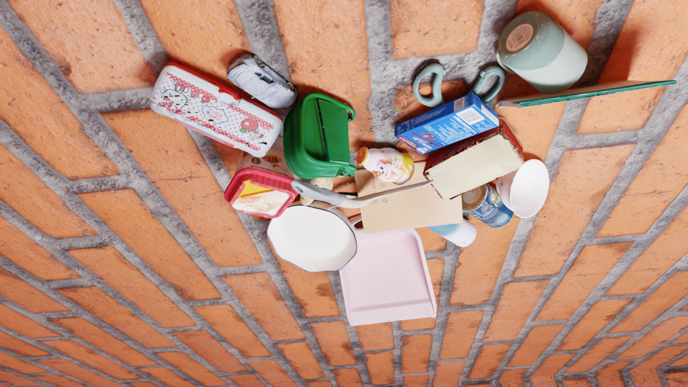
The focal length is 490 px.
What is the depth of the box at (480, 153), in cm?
89.6
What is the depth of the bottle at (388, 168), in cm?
92.4
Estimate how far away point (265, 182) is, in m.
0.825
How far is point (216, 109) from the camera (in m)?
0.750
